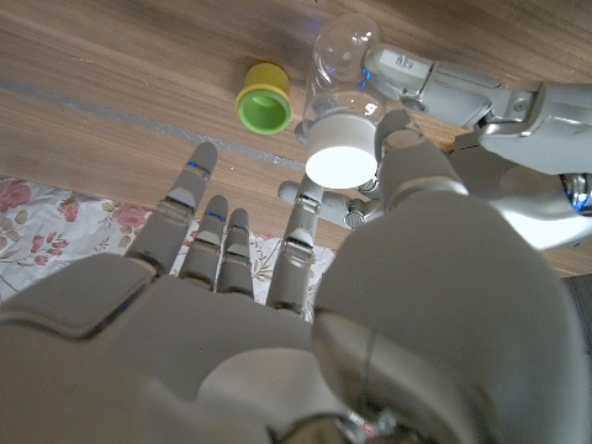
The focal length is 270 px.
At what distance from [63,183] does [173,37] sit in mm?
392

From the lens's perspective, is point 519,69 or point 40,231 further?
point 40,231

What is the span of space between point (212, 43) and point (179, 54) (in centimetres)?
3.5

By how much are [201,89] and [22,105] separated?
0.750ft

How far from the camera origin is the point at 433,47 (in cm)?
24.5

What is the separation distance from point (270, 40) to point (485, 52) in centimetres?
17.8

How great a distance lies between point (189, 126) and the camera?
0.326 m

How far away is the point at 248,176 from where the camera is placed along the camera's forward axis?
418 mm

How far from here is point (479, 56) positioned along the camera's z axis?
25.2cm

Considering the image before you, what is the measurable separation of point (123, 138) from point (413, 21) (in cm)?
34.4

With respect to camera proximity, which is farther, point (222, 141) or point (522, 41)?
point (222, 141)

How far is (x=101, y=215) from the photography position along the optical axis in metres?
0.506

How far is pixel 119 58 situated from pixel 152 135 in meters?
0.101

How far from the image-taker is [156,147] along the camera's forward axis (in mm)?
362

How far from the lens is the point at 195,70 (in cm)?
26.1

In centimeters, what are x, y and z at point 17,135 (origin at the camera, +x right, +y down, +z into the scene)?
(-38.8, -11.2, 34.4)

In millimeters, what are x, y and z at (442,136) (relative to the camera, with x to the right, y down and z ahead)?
(163, -89, 335)

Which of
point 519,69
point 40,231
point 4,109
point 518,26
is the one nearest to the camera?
point 518,26

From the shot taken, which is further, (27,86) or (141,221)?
(141,221)

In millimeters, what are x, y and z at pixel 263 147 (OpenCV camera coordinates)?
(-44, -90, 358)

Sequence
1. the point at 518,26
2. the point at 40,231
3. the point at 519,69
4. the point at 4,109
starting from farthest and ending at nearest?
the point at 40,231, the point at 4,109, the point at 519,69, the point at 518,26

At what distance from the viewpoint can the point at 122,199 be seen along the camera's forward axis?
0.501m

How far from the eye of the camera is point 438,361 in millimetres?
42
